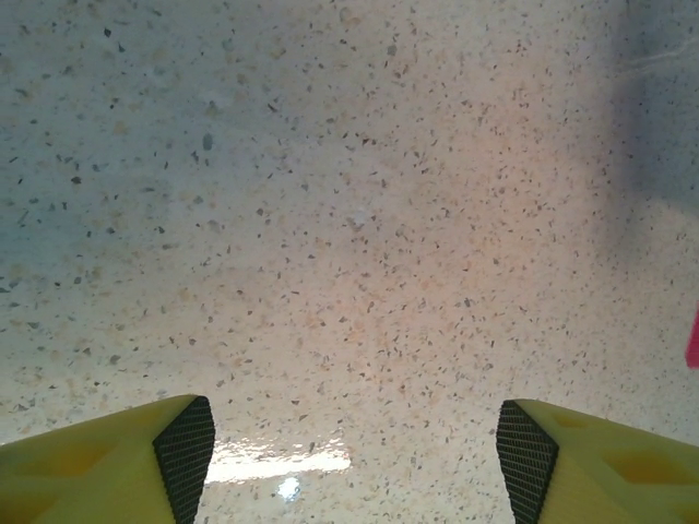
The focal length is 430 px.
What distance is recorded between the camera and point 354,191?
17.2cm

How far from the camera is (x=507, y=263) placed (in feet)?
0.709

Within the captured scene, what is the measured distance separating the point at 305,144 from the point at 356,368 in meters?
0.094

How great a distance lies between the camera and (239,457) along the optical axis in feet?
0.524

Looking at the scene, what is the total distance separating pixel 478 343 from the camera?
21.2 centimetres

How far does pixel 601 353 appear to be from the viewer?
0.862ft

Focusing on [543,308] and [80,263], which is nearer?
[80,263]

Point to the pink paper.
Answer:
[692,338]

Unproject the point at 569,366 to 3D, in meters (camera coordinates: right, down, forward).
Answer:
(0.130, 0.062, 0.249)

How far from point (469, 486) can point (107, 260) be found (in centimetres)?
20.1

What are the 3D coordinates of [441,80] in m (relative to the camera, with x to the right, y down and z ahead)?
(0.041, -0.080, 0.186)

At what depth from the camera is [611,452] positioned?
67 millimetres

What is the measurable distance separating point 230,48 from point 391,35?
0.067 metres

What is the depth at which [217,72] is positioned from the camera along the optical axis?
14.3 cm

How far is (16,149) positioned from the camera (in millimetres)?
120

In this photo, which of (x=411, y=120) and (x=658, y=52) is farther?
(x=658, y=52)

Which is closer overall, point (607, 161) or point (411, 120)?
point (411, 120)

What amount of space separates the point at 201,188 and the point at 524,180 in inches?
6.23
